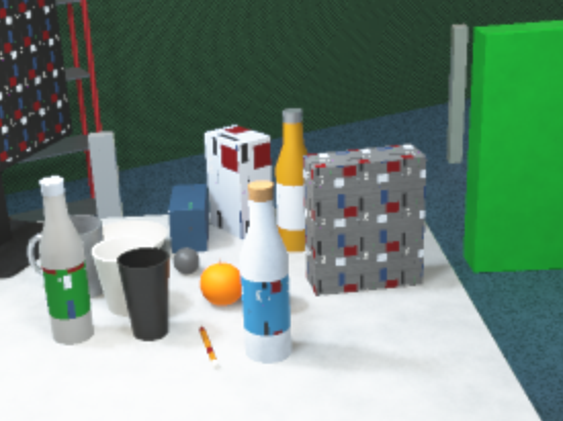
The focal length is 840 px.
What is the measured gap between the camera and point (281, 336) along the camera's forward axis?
106.4cm

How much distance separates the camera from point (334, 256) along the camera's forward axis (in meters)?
1.226

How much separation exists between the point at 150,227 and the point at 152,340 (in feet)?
1.154

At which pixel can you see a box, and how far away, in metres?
(232, 174), 1.419 metres

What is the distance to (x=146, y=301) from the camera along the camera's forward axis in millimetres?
1099

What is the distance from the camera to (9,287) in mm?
1296

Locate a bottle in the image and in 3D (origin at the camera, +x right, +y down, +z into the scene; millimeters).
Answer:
(265, 281), at (-20, 86, 1029)

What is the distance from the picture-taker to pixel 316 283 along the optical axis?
4.054ft

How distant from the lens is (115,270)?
1.157 meters

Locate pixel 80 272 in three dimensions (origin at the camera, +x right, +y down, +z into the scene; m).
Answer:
(-0.268, 0.084, 1.099)

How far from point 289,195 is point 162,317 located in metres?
0.336

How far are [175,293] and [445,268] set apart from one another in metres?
0.409

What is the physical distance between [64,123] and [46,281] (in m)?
0.560

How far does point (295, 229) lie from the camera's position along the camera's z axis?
1.377 m

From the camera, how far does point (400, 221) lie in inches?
48.28

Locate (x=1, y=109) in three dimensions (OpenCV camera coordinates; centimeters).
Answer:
(-47.9, -17.6, 138.6)
